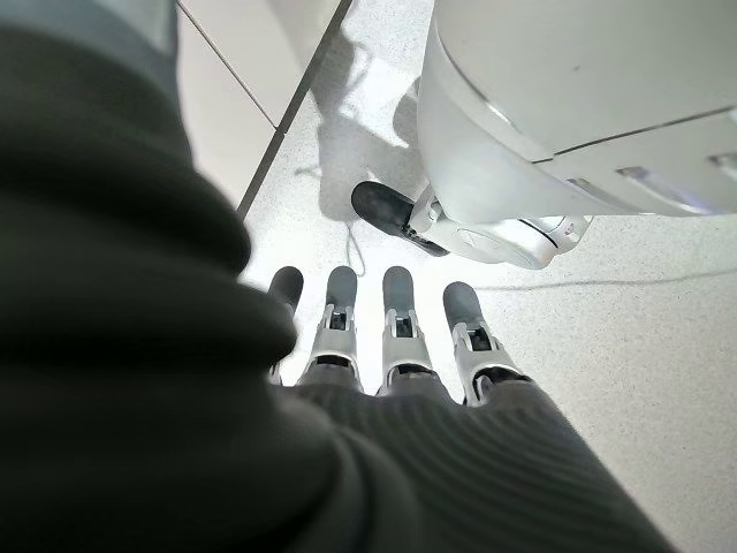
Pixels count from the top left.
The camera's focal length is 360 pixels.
Could you tell me how far apart the spot at pixel x=720, y=265 and the spot at pixel x=547, y=296 really are?
29 cm
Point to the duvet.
not in view
